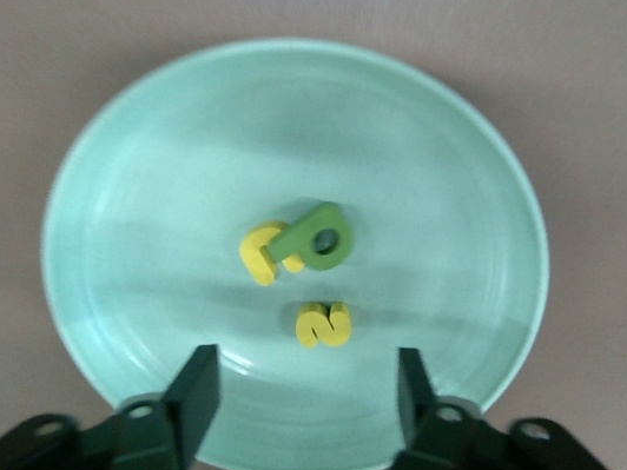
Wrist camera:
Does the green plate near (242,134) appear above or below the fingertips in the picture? above
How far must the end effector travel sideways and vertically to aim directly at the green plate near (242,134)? left by 2.8 cm / up by 8.5 cm
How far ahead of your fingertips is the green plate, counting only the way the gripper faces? approx. 2.7 cm
